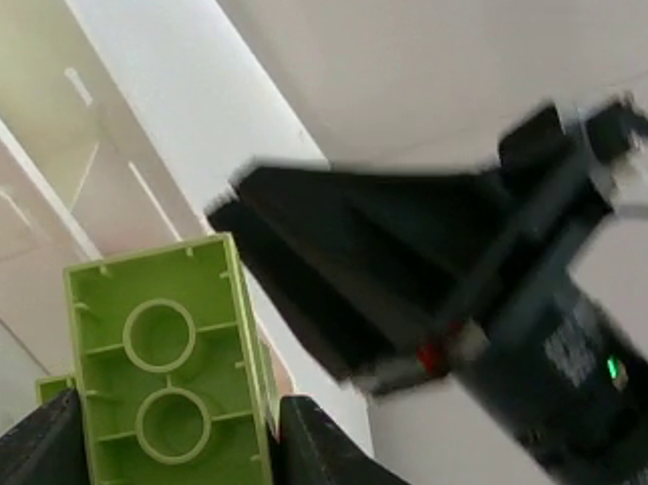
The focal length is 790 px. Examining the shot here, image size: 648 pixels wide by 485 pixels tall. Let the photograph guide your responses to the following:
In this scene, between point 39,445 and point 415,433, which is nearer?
point 39,445

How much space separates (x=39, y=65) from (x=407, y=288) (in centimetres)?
18.6

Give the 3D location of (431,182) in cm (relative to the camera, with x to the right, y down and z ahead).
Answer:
(3.6, -2.0, 27.6)

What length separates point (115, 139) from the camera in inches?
14.00

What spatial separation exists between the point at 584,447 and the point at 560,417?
14 mm

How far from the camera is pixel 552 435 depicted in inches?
11.37

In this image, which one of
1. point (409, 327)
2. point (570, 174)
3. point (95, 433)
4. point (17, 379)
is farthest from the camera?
point (17, 379)

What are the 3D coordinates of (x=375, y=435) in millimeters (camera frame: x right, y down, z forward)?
(56, 216, 874)

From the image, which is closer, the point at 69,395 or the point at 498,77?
the point at 69,395

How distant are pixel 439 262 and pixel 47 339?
6.49 inches

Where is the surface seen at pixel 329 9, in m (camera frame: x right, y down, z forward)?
(0.002, -0.219, 0.776)

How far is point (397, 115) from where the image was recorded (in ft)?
3.096

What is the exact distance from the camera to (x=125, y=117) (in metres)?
0.350

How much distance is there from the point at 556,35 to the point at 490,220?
63.6 centimetres

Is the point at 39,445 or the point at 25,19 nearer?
the point at 39,445

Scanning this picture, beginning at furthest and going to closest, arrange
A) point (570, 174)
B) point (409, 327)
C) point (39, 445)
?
point (570, 174) > point (409, 327) > point (39, 445)

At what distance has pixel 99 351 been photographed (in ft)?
0.447

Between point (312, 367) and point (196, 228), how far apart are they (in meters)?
0.342

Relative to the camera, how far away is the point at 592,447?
0.286m

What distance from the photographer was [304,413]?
13.0cm

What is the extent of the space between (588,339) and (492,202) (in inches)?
2.36

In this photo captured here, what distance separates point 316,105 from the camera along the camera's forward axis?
909 millimetres

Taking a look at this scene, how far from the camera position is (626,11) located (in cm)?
83.6
